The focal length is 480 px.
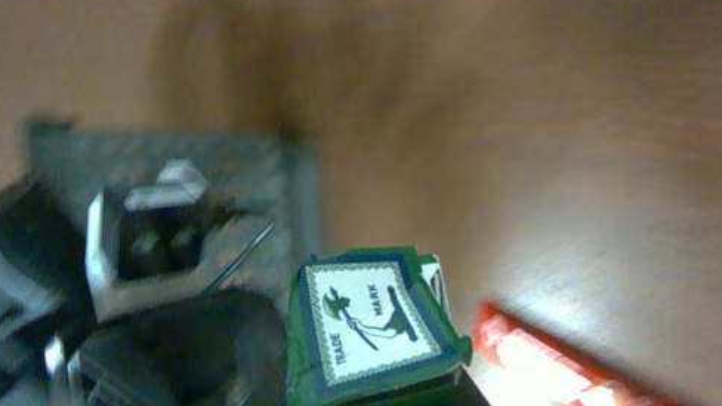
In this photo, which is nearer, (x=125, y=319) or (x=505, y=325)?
(x=125, y=319)

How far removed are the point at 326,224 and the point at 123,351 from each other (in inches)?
14.83

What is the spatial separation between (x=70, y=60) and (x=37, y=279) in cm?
69.3

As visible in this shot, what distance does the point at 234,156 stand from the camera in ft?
1.747

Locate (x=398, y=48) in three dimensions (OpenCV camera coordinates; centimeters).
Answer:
(3.0, -12.2, 37.6)

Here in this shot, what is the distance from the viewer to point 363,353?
0.071 metres

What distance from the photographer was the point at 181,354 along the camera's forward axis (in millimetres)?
237

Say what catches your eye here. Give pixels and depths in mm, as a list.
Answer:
- box (370, 320): 75 mm

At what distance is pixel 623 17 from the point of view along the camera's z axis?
0.684 feet

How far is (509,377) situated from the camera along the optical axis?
12.34 inches

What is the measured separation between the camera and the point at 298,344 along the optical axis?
0.238 feet

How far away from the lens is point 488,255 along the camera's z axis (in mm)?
315

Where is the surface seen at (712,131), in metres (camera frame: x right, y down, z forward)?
(0.137, -0.028, 0.184)

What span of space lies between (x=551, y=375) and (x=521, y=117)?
0.496 ft

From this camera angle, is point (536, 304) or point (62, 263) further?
point (536, 304)

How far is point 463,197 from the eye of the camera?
329 mm

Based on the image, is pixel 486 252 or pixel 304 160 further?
pixel 304 160

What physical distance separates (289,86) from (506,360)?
441 millimetres
